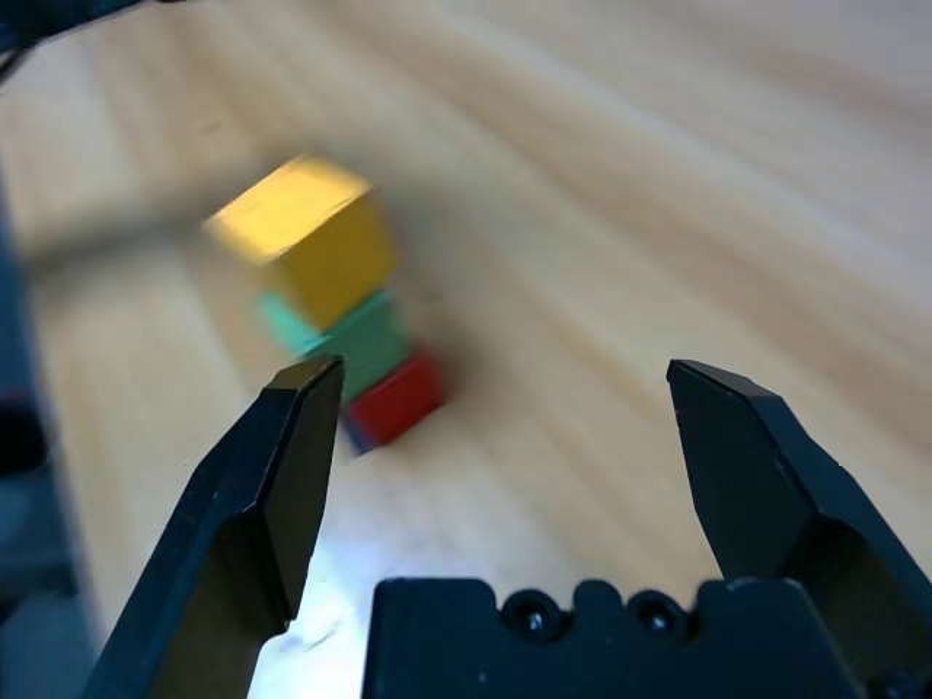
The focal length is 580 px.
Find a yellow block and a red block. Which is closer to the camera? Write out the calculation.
Yellow block: pixel (309, 226), depth ≈ 18.8 cm
Red block: pixel (393, 407), depth ≈ 25.4 cm
Comparison: 18.8 < 25.4
Answer: yellow block
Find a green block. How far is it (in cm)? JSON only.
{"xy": [370, 341], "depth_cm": 22.5}
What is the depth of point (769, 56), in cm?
40.5
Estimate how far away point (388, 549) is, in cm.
23.9
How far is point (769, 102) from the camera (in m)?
0.37
